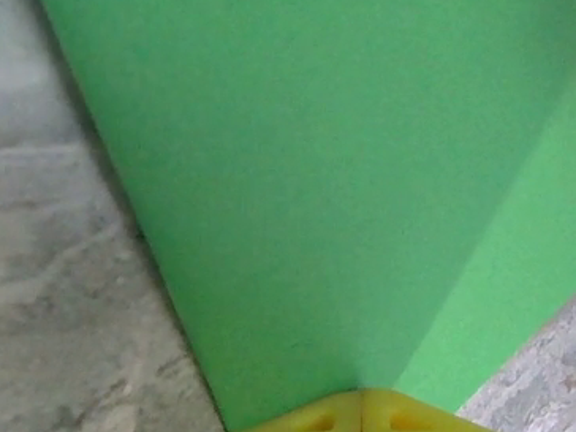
* **depth at the point at [428, 223]:** 90 millimetres
* **distance camera to the point at [488, 193]:** 98 millimetres
* **estimated depth of the point at [353, 219]:** 79 millimetres
* **distance camera to the point at [404, 298]:** 92 millimetres
* **the point at [496, 263] observed depth:** 106 millimetres
